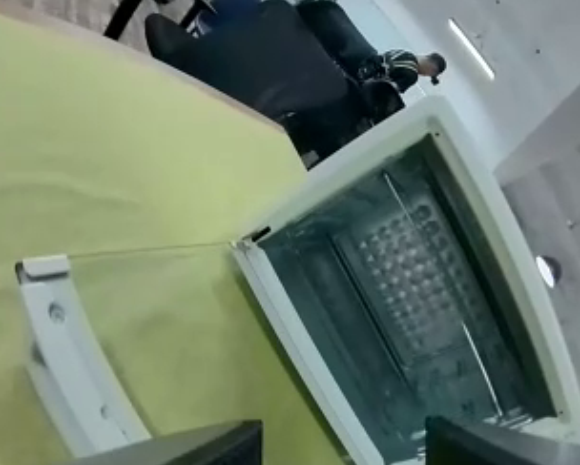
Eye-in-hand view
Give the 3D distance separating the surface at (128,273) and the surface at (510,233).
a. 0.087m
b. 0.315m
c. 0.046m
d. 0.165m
b
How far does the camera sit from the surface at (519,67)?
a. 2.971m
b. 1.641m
a
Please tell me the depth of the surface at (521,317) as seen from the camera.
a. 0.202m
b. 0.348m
a
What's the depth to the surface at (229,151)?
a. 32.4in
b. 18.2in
b
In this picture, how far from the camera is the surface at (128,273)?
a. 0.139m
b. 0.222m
b
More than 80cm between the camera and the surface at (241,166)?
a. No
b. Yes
a
